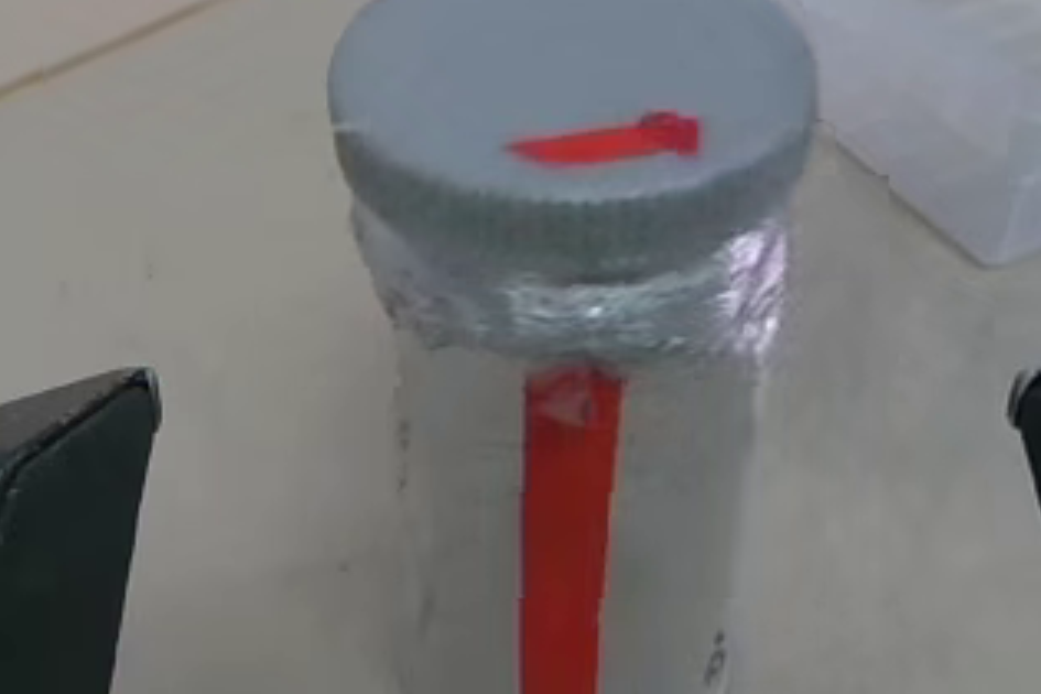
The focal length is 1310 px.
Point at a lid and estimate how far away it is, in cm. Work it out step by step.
Position in the image: (573, 90)
Opposite edges: (331, 91), (813, 119)
Apparent size = √((813 − 331)² + (119 − 91)²) = 483 px
Real size ≈ 5.1 cm
Distance = focal length × real size / apparent size = 1310 × 5.1 / 483 = 13.8 cm
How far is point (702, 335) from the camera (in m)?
0.144
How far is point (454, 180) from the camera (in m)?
0.130
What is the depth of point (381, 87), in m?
0.141
